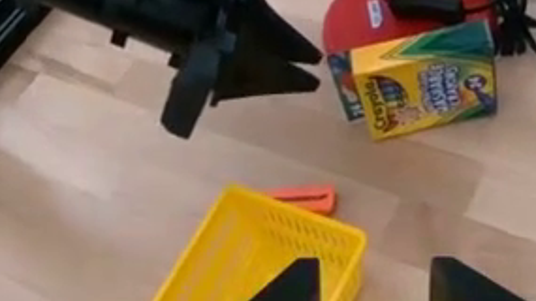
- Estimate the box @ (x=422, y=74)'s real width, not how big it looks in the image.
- It measures about 9.7 centimetres.
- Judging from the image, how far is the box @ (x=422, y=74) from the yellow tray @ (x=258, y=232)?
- My estimate is 16.3 centimetres.
